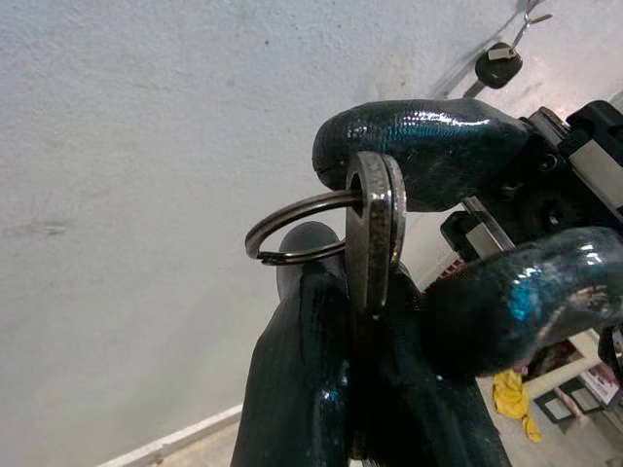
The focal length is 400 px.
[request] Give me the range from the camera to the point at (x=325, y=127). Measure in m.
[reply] 0.085 meters.
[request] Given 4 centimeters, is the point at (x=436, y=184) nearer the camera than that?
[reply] No.
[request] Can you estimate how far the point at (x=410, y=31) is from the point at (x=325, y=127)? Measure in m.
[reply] 0.272 meters.
